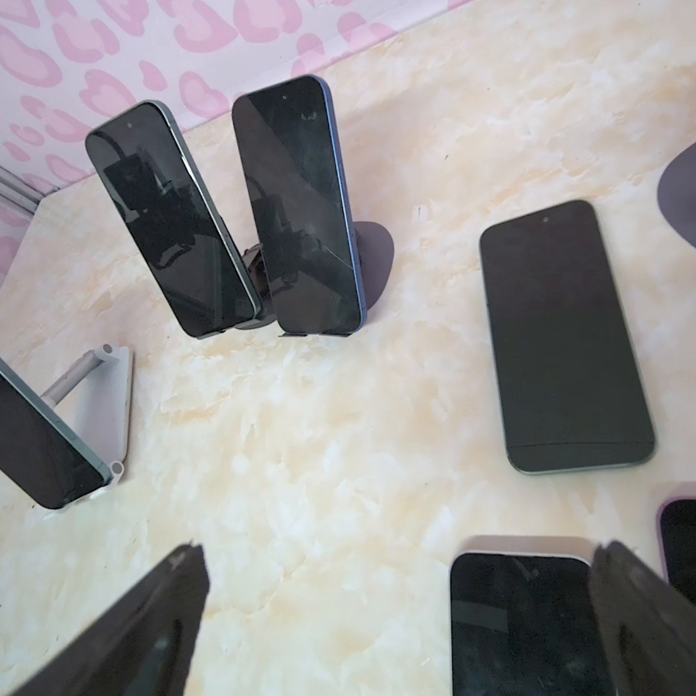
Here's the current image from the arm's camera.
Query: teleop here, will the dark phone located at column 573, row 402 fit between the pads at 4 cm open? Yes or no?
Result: No.
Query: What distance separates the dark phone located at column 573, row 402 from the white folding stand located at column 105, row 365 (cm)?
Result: About 41.2 cm, straight-line.
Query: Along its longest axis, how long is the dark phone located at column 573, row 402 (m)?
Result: Best guess, 0.144 m.
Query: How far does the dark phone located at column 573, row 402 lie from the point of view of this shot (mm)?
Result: 219 mm.
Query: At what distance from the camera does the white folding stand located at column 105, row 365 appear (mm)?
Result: Approximately 405 mm.
